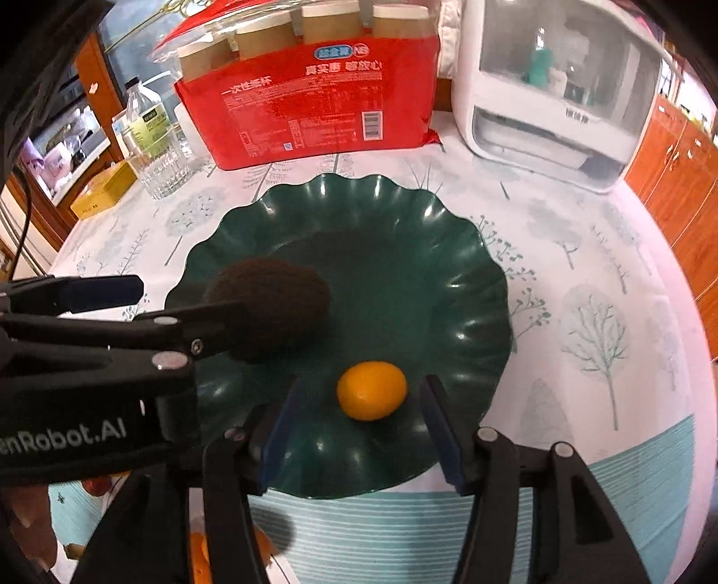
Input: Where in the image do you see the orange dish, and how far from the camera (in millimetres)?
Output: not in view
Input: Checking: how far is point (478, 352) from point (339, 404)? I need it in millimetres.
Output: 86
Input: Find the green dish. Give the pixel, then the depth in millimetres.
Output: (448, 251), 191 mm
